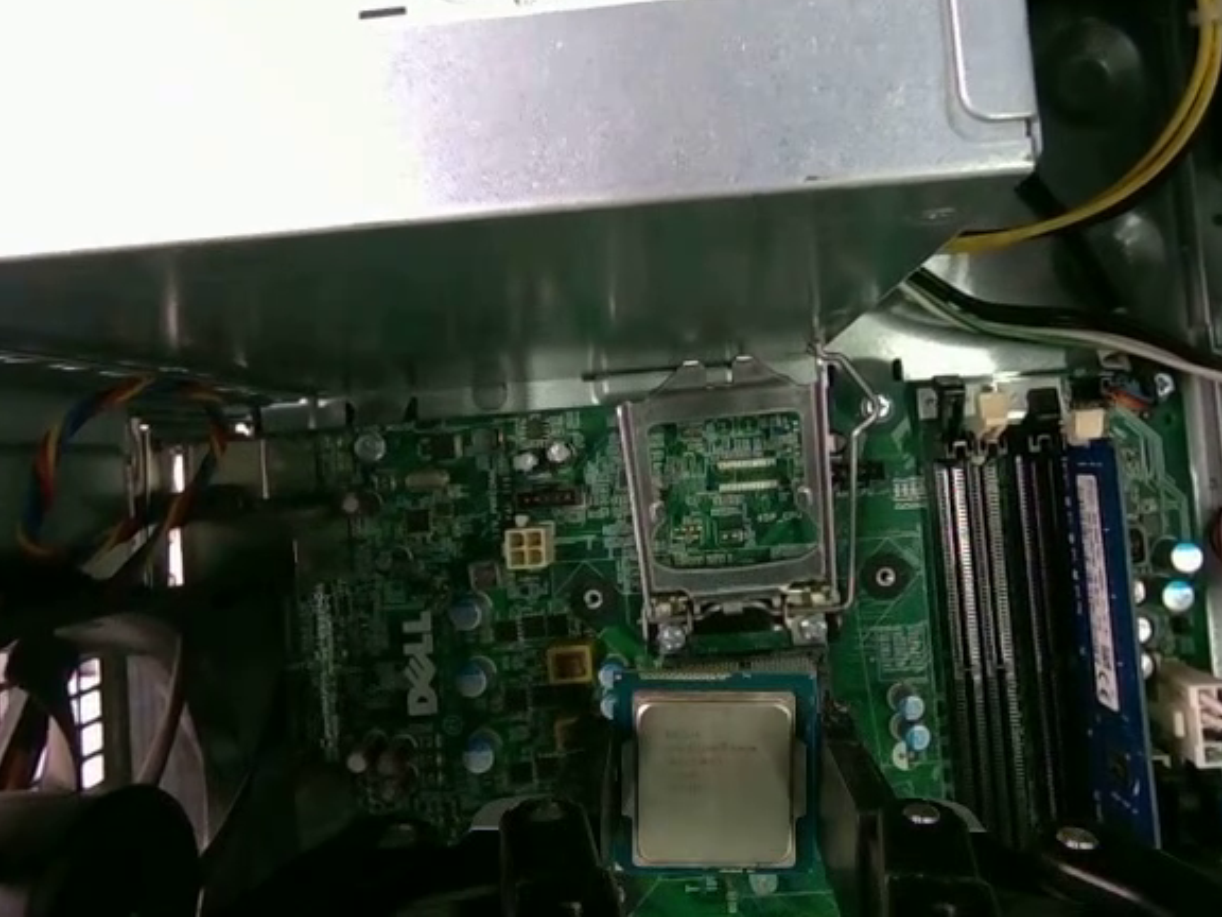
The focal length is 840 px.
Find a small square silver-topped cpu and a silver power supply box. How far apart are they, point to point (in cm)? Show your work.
Small square silver-topped cpu: at (718, 801), depth ≈ 15.1 cm
Silver power supply box: at (525, 141), depth ≈ 7.8 cm
Gap across the image ≈ 9.8 cm
Depth gap = 15.1 - 7.8 = 7.3 cm
Straight-line distance = √(gap across the image² + depth gap²) = √(9.8² + 7.3²) = 12.2 cm
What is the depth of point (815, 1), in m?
0.078
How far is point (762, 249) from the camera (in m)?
0.100
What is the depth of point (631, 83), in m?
0.078
